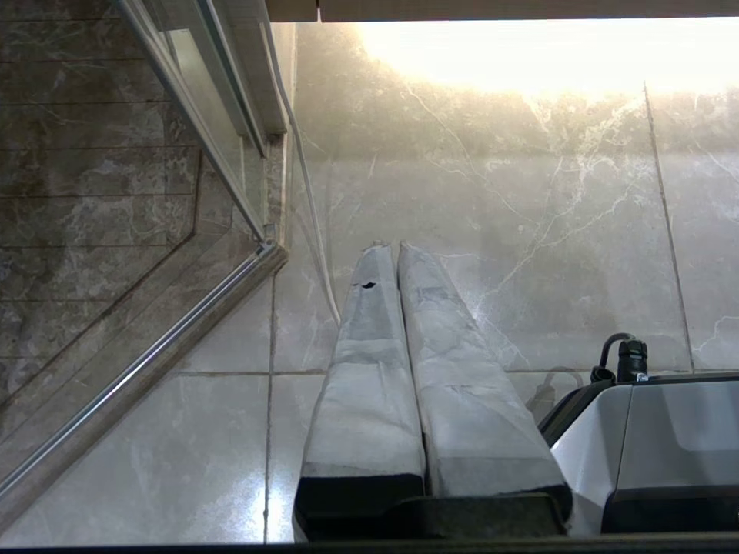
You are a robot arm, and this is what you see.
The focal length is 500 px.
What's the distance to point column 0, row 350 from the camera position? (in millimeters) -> Looks like 632 millimeters.
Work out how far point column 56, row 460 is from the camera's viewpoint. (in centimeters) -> Roughly 59.1 centimeters from the viewpoint.
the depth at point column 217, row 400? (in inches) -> It's 25.4 inches away.
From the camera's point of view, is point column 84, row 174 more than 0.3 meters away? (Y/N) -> Y.
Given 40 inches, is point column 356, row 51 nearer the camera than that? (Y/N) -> Y.
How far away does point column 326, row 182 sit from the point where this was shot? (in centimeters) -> It's about 75.1 centimeters away.
